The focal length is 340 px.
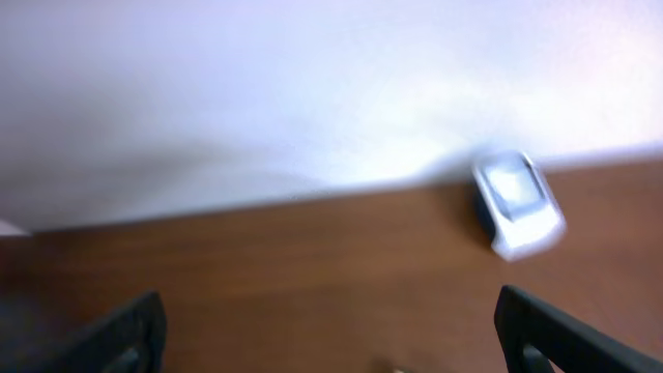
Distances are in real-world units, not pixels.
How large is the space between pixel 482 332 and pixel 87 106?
56.5cm

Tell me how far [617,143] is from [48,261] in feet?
3.140

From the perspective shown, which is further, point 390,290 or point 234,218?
point 234,218

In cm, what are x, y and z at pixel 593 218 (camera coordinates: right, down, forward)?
(41.4, 4.9, 52.7)

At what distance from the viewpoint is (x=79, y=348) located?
6.5cm

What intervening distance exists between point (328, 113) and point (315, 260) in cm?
22.9

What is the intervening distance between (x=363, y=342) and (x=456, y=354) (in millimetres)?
122

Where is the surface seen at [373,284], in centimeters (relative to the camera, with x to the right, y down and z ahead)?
(6.2, 14.3, 49.6)

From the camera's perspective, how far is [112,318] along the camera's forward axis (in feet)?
0.245

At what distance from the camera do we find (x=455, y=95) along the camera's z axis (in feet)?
1.379

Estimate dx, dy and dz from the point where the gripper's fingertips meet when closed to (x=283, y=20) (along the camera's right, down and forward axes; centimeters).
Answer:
(-4.5, -19.3, 22.4)

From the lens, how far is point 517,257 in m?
0.502

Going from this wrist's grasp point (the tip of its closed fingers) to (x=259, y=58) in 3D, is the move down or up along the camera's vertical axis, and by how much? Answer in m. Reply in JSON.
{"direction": "up", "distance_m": 0.168}

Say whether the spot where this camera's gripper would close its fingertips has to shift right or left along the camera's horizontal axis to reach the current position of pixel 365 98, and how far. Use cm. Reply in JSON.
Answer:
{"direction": "right", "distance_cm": 4.2}

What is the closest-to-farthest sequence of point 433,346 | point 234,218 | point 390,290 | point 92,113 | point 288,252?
1. point 92,113
2. point 433,346
3. point 390,290
4. point 288,252
5. point 234,218

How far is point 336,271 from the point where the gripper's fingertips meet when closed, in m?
0.425

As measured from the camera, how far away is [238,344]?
0.463 metres

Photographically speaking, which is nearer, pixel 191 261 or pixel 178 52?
pixel 178 52

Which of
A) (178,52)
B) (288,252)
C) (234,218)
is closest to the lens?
(178,52)

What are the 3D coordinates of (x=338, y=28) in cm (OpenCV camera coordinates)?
(0.7, -15.7, 33.2)

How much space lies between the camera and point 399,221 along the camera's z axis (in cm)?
54.8

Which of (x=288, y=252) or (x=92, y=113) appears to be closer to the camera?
(x=92, y=113)

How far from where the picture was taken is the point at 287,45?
341 millimetres

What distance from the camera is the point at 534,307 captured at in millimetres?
80

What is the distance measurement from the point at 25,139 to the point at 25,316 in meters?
0.284

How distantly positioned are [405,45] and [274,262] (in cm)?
35.9

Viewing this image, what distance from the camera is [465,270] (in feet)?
1.628
